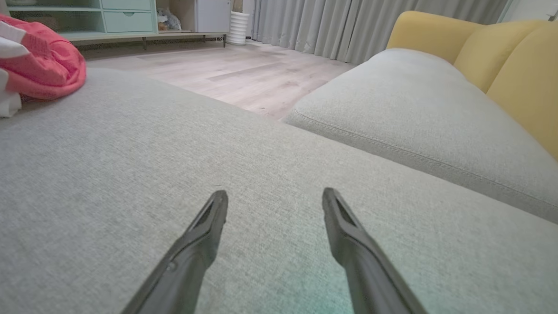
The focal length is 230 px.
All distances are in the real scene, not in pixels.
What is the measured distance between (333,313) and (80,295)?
4.47 inches

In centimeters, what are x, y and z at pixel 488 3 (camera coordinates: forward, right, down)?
(260.4, 226.1, -165.7)

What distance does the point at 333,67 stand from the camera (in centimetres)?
295.4

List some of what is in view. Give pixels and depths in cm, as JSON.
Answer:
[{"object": "garment", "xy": [38, 59], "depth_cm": 22.1}]

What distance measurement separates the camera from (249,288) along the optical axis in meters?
0.11

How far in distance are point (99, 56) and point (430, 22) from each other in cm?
282.6

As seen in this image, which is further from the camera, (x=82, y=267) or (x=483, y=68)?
(x=483, y=68)

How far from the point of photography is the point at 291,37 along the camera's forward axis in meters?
3.63

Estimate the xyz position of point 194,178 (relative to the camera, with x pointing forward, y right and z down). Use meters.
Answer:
(0.171, -0.062, 0.016)

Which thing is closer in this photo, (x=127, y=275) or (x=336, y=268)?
(x=127, y=275)

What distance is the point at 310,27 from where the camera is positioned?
3472mm

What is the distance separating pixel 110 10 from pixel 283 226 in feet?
7.47

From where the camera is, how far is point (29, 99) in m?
0.24

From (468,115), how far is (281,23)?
362.0 centimetres

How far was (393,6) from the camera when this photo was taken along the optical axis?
2988 mm

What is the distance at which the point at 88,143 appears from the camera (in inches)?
7.40

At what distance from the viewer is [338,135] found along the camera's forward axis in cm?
44.2

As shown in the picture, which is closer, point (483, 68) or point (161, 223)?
point (161, 223)
